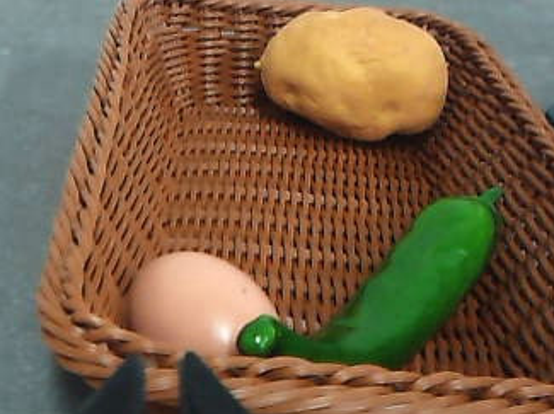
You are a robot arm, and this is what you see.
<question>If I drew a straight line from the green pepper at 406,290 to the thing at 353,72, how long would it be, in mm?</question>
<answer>138</answer>
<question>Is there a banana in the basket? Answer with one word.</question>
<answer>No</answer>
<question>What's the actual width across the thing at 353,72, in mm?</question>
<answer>91</answer>
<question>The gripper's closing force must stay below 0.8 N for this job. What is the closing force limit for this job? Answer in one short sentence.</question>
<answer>The closing force must stay below 0.8 N.</answer>
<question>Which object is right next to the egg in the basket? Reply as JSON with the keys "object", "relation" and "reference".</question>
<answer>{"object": "green pepper", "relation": "next to", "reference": "egg"}</answer>
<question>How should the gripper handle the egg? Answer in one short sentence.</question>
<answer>Close the jaws slowly and grip it lightly so it does not crack or slip.</answer>
